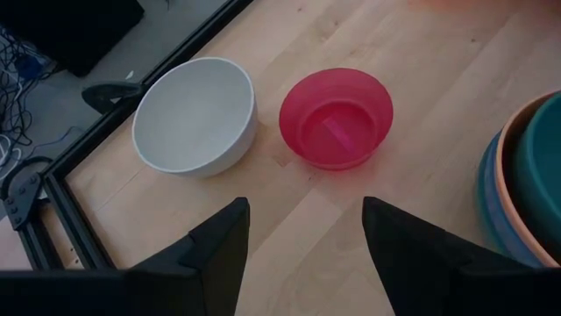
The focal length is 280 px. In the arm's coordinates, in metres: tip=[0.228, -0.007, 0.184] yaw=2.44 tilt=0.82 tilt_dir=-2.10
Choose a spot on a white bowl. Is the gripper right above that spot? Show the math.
White bowl: at (196, 114)
Going straight down, the gripper lands at: (331, 264)
Offset right in the picture ≈ -0.165 m
Offset up in the picture ≈ 0.195 m
Picture right, in the arm's axes = (cos(yaw), sin(yaw)) = (cos(2.44), sin(2.44)) = (-0.764, 0.645)
Picture up, in the arm's axes = (-sin(yaw), cos(yaw)) = (-0.645, -0.764)
Move = offset right × picture right + offset up × picture up = -0.165 × (-0.764, 0.645) + 0.195 × (-0.645, -0.764) = (0.000, -0.255) m
Target = tip + move = (0.228, -0.007) + (0.000, -0.255) = (0.228, -0.262) m
Distance to move = √(0.000² + (-0.255)²) = 0.255 m
Lined up (within 0.02 m)? 0.255 ≥ 0.02, so no
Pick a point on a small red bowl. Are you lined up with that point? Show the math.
Small red bowl: at (337, 118)
Going straight down, the gripper lands at: (331, 264)
Offset right in the picture ≈ 0.021 m
Offset up in the picture ≈ 0.166 m
Picture right, in the arm's axes = (cos(yaw), sin(yaw)) = (cos(2.44), sin(2.44)) = (-0.764, 0.645)
Picture up, in the arm's axes = (-sin(yaw), cos(yaw)) = (-0.645, -0.764)
Move = offset right × picture right + offset up × picture up = 0.021 × (-0.764, 0.645) + 0.166 × (-0.645, -0.764) = (-0.123, -0.113) m
Target = tip + move = (0.228, -0.007) + (-0.123, -0.113) = (0.105, -0.120) m
Distance to move = √((-0.123)² + (-0.113)²) = 0.167 m
Lined up (within 0.02 m)? 0.167 ≥ 0.02, so no
